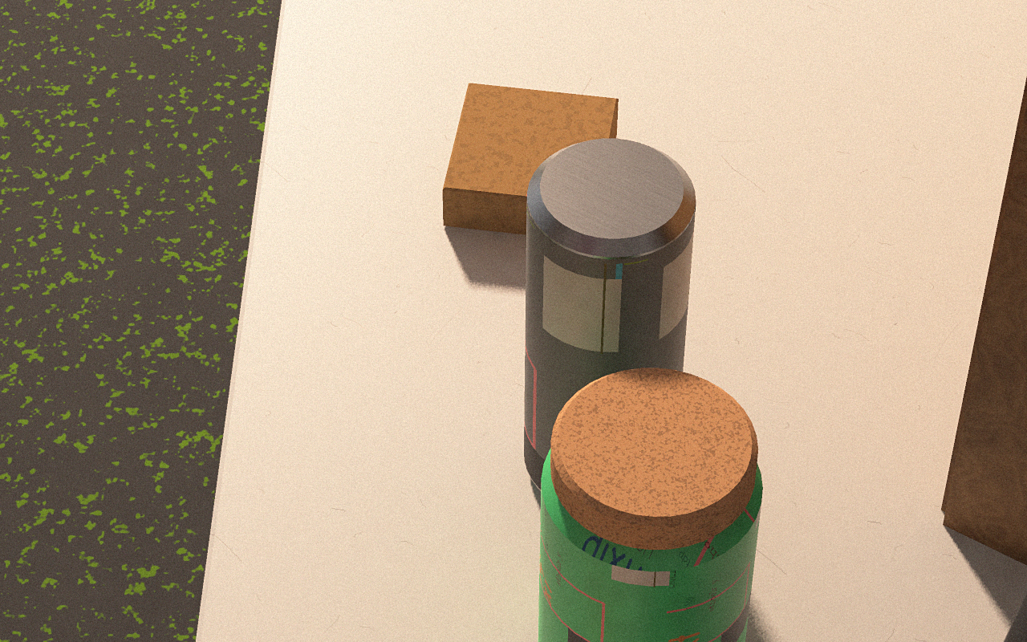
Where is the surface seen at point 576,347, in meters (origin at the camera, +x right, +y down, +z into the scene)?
(0.020, 0.008, 0.835)

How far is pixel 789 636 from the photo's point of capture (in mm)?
865

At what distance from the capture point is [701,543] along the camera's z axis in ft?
2.524

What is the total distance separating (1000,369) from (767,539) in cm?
10.9

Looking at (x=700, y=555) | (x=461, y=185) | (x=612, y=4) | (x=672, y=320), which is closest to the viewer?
(x=700, y=555)

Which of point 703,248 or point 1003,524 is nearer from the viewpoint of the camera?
point 1003,524

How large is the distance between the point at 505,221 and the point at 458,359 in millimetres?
66

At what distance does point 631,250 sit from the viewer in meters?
0.802

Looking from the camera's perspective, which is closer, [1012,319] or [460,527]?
[1012,319]

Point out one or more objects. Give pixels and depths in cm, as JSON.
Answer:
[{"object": "jar", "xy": [649, 513], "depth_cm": 75.7}]

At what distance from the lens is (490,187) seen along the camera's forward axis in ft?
3.213

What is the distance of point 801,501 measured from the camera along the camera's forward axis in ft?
2.966

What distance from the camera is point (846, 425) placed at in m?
0.927

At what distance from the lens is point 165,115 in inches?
82.48

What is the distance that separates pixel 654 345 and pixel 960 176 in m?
0.227

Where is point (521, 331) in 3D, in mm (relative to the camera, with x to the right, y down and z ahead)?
(3, 4, 958)

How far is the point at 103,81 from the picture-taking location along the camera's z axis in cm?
212.3

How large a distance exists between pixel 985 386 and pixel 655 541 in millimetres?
143
